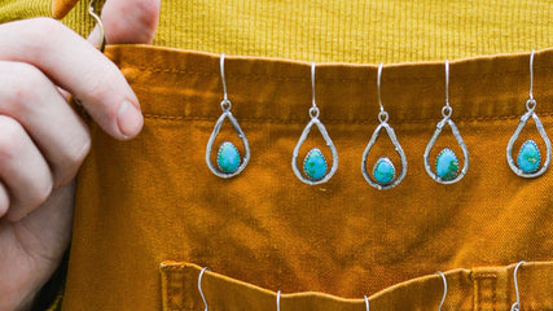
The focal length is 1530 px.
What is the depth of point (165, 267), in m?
0.598
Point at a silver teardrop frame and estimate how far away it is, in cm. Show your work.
Position in the image: (543, 139)
Edges: (529, 101), (529, 178)
Size in the image = 178 - 101 = 77 px
Physical size ~ 3.0 cm
Distance from the camera = focal length * physical size / size in the image = 1530 * 3.0 / 77 = 59.6 cm
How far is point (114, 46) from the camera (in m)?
0.592
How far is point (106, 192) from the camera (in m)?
0.603
